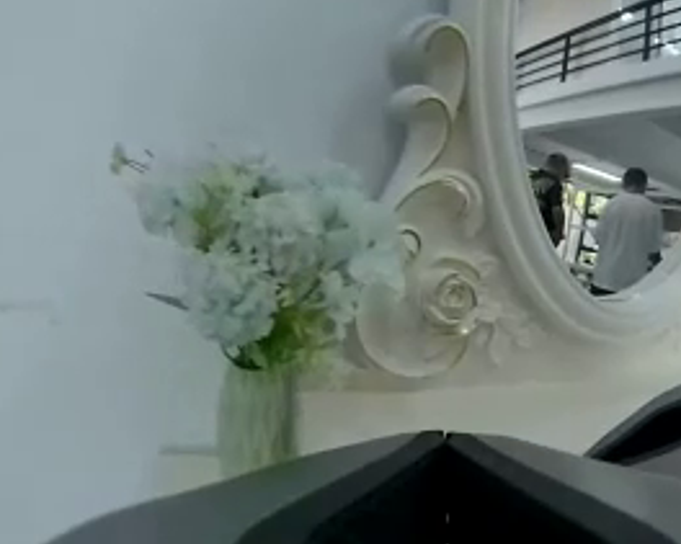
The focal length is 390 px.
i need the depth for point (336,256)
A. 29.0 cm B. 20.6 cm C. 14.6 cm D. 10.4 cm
B. 20.6 cm
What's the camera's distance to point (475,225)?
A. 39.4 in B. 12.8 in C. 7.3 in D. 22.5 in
B. 12.8 in
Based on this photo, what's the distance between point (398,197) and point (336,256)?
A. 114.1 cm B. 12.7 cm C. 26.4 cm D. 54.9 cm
B. 12.7 cm
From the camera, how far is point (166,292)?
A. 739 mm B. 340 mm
B. 340 mm
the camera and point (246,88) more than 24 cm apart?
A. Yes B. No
A. Yes
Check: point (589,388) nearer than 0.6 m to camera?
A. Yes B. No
A. Yes
